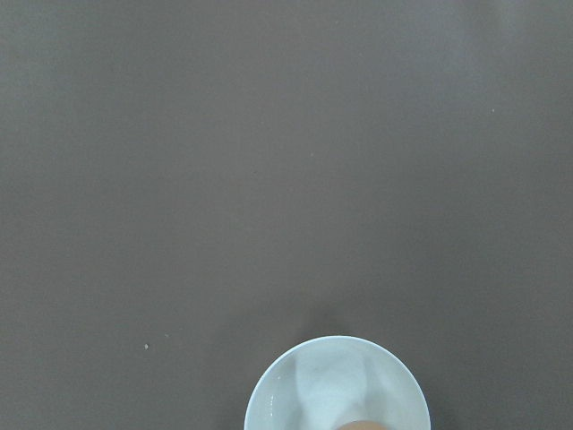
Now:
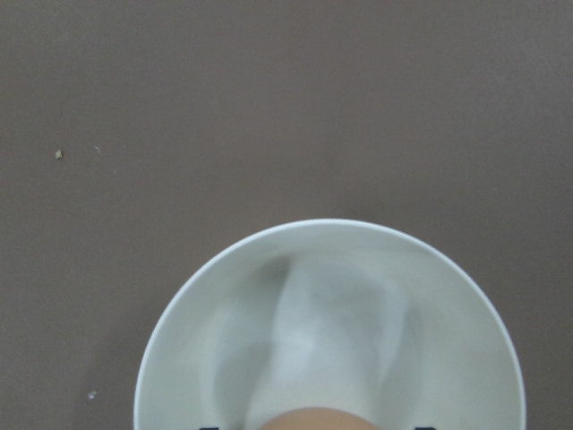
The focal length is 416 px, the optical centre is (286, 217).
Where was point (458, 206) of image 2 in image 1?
[370, 293]
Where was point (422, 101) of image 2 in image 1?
[330, 244]
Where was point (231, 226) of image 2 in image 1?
[254, 350]
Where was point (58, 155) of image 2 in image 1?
[146, 347]
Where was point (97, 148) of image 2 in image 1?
[167, 335]
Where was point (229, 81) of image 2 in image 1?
[225, 272]
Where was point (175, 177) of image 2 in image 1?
[215, 335]
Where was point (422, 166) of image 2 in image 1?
[343, 278]
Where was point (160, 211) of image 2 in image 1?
[214, 356]
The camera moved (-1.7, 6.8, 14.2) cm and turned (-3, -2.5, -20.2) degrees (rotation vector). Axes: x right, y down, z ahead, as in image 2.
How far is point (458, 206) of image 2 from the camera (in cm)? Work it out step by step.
Match in image 1: (370, 293)
Lens distortion: small
With the camera's turn undone = (370, 293) rotated by (3, 2.5, 20.2) degrees = (360, 299)
Shift in x = 360 − 458 = -98 px
Pixels from centre = 360 − 286 = 74 px
Depth = (focal length × move right − pixels from centre × move ahead) / shift = (416 × (-1.7) − 74 × 14.2) / (-98) = (-707.2 − 1050.8) / (-98) = -1758 / (-98) = 17.9 cm
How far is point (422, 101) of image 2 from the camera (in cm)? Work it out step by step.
Match in image 1: (330, 244)
Lens distortion: small
With the camera's turn undone = (330, 244) rotated by (3, 2.5, 20.2) degrees = (340, 239)
Shift in y = 239 − 101 = 138 px
Pixels from centre = 239 − 217 = 22 px
Depth = (focal length × move down − pixels from centre × move ahead) / shift = (416 × 6.8 − 22 × 14.2) / 138 = (2828.8 − 312.4) / 138 = 2516.4 / 138 = 18.2 cm
